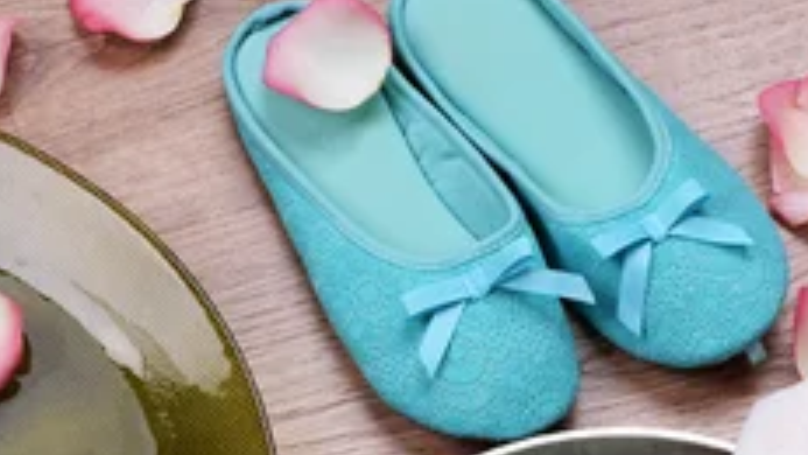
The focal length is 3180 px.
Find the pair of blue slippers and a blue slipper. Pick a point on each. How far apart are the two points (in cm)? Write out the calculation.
Pair of blue slippers: at (505, 208), depth ≈ 143.2 cm
Blue slipper: at (410, 250), depth ≈ 144.5 cm
Gap in the image plane ≈ 4.5 cm
Depth gap = 144.5 - 143.2 = 1.3 cm
Total distance = sqrt(gap in the image plane^2 + depth gap^2) = sqrt(4.5^2 + 1.3^2) = 4.7 cm
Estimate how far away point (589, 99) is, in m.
1.46
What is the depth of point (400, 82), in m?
1.47
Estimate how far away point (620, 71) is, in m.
1.45
